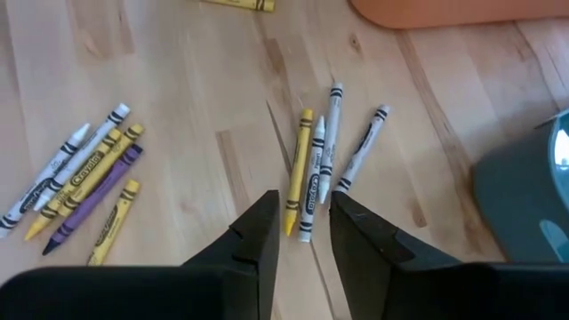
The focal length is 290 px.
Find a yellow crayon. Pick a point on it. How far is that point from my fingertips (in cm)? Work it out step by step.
Where the fingertips would meet: at (311, 208), depth ≈ 10.9 cm
Yellow crayon: at (293, 200), depth ≈ 20.2 cm
Ahead = object depth − fingertip depth = 20.2 − 10.9 = 9.3 cm
Right of the fingertips ≈ -0.3 cm
Down from the fingertips ≈ 1.1 cm
Distance = √(ahead² + right² + down²) = √(9.3² + (-0.3)² + 1.1²) = 9.4 cm
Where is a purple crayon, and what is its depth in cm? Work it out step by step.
Pixel: (129, 156)
Edge pixels: (44, 254), (139, 146)
Apparent size = √((139 − 44)² + (254 − 146)²) = 144 px
Actual size ≈ 9.3 cm
Depth = focal length × actual size / apparent size = 290 × 9.3 / 144 = 18.7 cm
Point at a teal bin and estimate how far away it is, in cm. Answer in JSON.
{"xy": [520, 174], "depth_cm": 16.3}
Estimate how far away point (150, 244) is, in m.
0.20
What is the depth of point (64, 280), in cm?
3.3
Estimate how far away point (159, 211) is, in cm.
20.2
